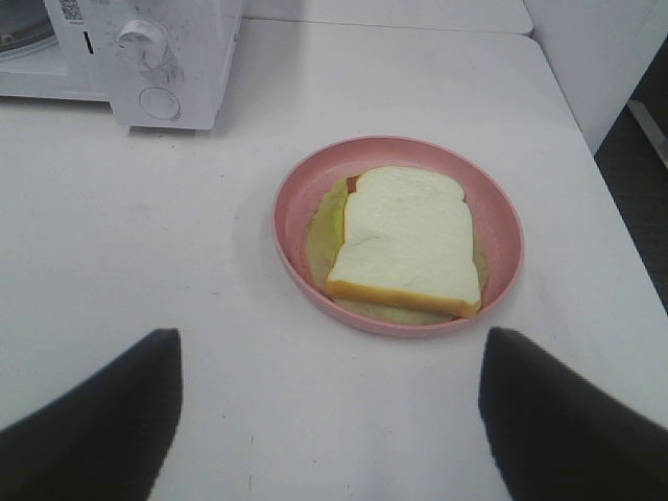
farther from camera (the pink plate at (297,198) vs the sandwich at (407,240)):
the pink plate
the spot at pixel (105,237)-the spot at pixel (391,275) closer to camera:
the spot at pixel (391,275)
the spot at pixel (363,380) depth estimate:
37.4 cm
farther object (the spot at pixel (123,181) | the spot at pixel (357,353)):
the spot at pixel (123,181)
